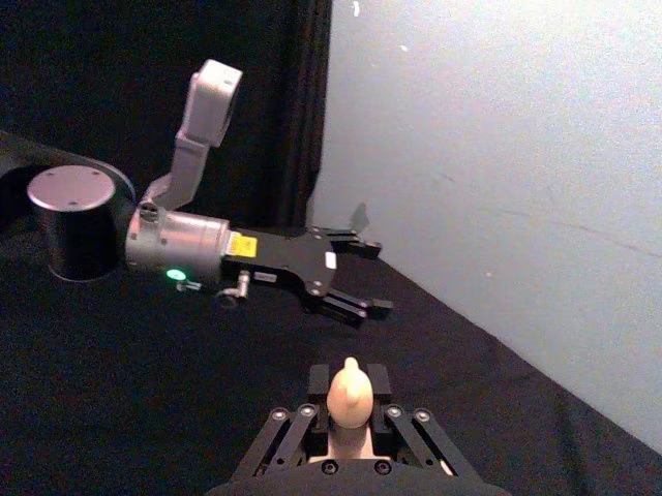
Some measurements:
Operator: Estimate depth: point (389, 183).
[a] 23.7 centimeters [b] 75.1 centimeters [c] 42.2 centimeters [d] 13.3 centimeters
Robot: b
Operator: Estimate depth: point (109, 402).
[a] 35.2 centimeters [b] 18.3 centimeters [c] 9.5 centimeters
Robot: a
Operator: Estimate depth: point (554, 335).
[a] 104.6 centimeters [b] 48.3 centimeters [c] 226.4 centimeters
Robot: b
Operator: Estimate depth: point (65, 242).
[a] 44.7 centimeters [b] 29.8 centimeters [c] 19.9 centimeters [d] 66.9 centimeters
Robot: b
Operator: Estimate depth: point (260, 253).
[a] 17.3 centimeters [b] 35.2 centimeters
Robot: b
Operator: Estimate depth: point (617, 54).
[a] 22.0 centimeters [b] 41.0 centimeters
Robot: b
